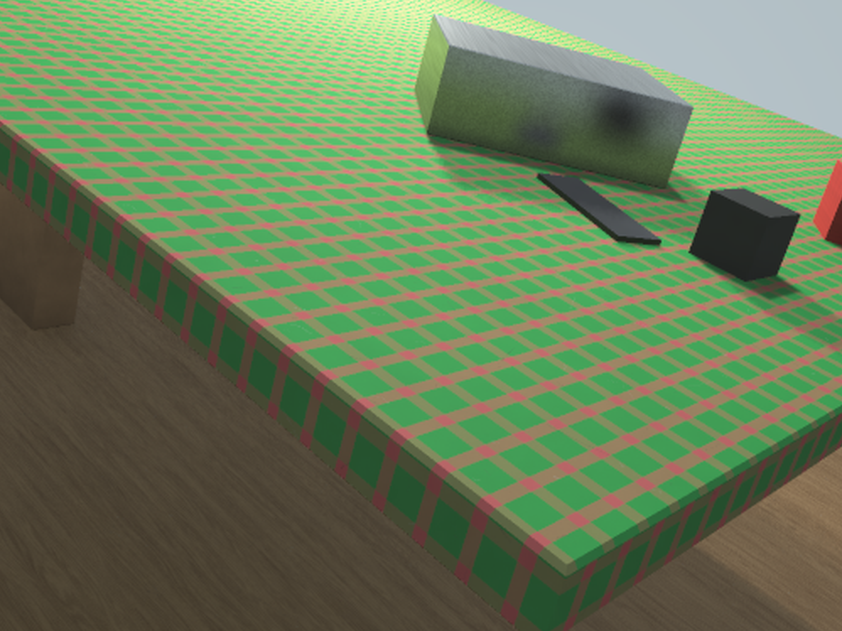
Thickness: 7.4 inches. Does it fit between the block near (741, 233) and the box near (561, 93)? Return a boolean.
False
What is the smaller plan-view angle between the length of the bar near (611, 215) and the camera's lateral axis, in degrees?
69°
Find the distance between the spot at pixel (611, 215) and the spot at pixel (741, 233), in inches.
3.3 inches
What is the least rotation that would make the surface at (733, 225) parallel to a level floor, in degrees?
90°
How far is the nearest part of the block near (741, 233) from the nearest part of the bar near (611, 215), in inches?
0.7 inches
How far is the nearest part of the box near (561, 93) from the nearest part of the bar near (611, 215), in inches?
1.5 inches
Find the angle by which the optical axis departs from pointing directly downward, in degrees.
66°
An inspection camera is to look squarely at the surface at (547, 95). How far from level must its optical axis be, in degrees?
0°
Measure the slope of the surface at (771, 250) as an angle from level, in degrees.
90°
